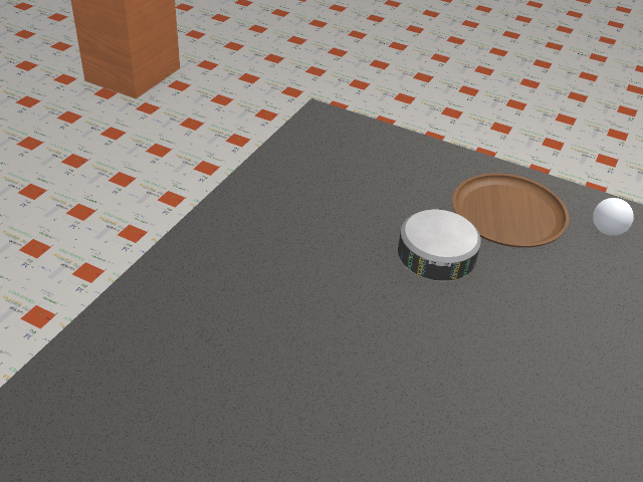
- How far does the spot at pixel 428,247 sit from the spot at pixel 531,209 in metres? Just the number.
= 0.182
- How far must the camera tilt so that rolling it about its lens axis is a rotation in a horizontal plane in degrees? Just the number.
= 49
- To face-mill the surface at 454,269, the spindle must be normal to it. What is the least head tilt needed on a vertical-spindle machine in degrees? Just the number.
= 90
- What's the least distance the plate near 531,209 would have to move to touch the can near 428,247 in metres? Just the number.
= 0.013
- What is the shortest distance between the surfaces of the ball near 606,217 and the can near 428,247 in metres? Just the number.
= 0.149
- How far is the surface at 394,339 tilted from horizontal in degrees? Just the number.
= 0
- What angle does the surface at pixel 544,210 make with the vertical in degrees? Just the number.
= 90
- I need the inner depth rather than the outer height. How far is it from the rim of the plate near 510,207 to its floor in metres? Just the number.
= 0.008
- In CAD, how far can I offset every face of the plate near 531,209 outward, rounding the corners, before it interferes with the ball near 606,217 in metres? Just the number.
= 0.026
